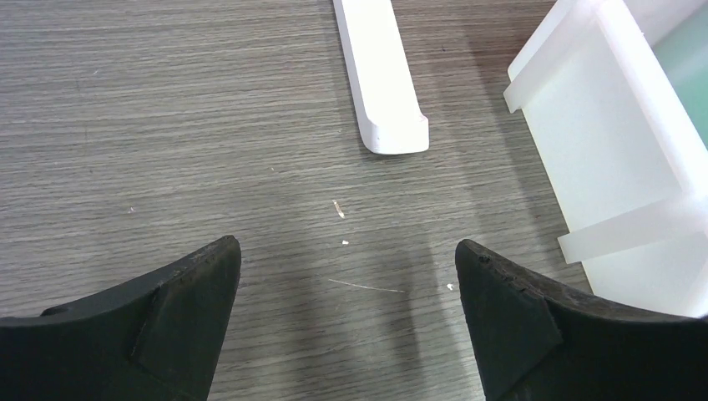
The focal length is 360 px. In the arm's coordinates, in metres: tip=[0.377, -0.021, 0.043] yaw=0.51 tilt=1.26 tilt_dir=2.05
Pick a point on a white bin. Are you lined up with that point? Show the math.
White bin: at (609, 142)
Spot straight below the gripper: (343, 261)
Gap right in the image ≈ 0.112 m
Gap up in the image ≈ 0.042 m
Image right, in the arm's axes = (cos(yaw), sin(yaw)) = (cos(0.51), sin(0.51)) = (0.873, 0.488)
Image up, in the arm's axes = (-sin(yaw), cos(yaw)) = (-0.488, 0.873)
Move = gap right × image right + gap up × image up = 0.112 × (0.873, 0.488) + 0.042 × (-0.488, 0.873) = (0.077, 0.091) m
New position = tip + move = (0.377, -0.021) + (0.077, 0.091) = (0.454, 0.070) m
Length of the move = √(0.077² + 0.091²) = 0.119 m
Lined up (within 0.02 m)? 0.119 ≥ 0.02, so no
